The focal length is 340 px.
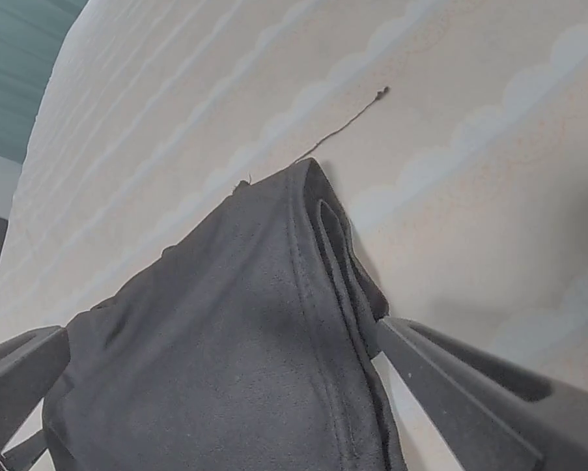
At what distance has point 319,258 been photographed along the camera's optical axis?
0.470 feet

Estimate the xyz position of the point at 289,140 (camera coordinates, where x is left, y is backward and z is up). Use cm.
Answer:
(0.2, -19.3, 5.5)

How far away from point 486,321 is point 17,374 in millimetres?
143

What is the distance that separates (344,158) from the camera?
17.0cm

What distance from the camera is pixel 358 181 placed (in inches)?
6.41

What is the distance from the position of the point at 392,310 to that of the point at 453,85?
0.100 m

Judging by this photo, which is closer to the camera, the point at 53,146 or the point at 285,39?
the point at 285,39

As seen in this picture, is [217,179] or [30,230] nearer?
[217,179]

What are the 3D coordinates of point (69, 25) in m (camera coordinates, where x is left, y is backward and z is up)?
(1.089, -1.206, 1.016)

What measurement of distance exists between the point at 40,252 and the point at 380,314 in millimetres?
516

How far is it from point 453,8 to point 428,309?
0.141 metres

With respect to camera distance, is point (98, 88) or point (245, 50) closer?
point (245, 50)

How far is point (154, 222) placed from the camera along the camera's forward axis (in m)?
0.260

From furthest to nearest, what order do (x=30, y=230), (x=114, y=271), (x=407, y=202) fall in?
(x=30, y=230), (x=114, y=271), (x=407, y=202)

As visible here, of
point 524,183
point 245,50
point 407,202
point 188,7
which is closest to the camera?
point 524,183

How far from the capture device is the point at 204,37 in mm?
281

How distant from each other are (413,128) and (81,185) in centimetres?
41.0

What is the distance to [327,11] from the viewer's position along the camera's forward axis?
0.194 metres

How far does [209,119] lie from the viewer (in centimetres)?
24.5

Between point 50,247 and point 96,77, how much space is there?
314mm

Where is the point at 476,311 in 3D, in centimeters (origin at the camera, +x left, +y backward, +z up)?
(-6.7, -12.3, -2.9)

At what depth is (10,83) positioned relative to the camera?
4.394 ft

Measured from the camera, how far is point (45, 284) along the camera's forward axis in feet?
1.284
